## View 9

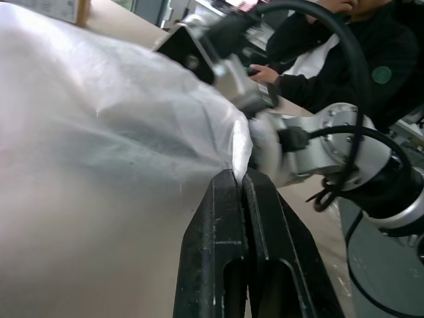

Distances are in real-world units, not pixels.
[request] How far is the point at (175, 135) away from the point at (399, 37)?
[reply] 98.7 cm.
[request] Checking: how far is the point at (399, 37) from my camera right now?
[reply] 81.2 cm.
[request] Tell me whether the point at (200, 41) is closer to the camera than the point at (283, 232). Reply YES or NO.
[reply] NO.
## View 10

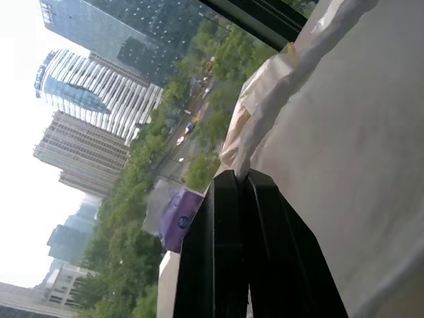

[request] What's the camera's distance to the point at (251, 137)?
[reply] 8.5 cm.
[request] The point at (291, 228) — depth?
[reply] 6.6 cm.
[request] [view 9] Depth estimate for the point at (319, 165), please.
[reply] 19.9 cm.
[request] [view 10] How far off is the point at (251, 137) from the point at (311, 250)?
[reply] 3.8 cm.
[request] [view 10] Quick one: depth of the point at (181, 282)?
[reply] 5.9 cm.
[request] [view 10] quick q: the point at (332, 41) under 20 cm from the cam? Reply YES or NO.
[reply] YES.
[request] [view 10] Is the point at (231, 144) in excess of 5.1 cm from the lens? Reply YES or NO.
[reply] YES.
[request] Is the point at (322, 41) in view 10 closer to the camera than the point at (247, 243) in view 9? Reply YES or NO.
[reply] NO.
